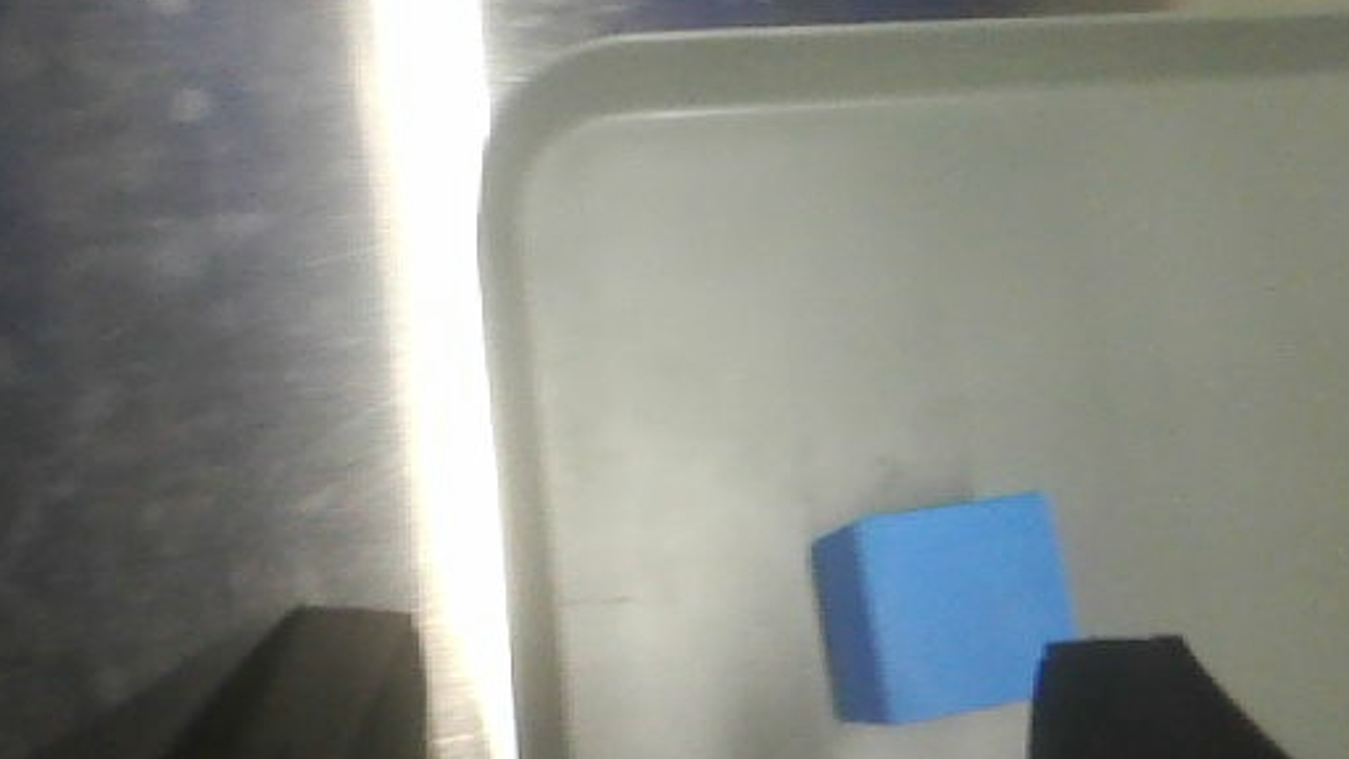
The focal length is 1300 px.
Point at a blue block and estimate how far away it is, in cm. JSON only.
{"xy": [949, 604], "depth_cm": 22.5}
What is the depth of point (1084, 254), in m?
0.280
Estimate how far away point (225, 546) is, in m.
0.245
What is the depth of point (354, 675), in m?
0.107
